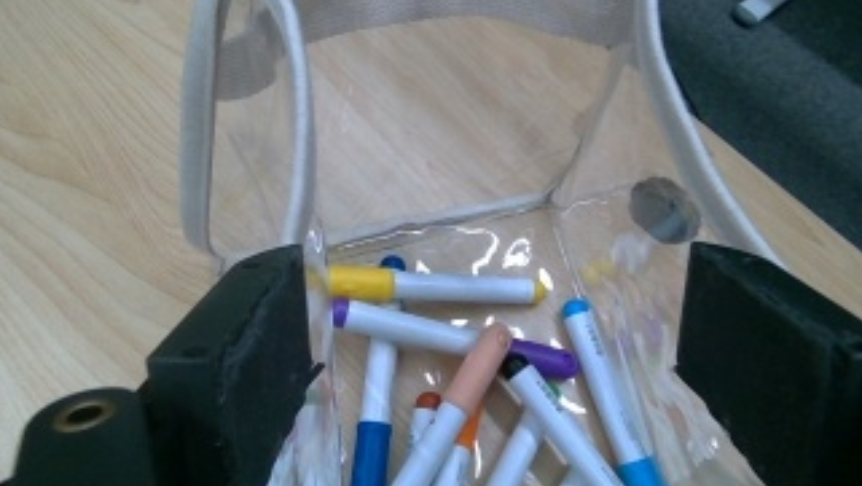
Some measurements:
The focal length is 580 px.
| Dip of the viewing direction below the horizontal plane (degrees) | 62 |
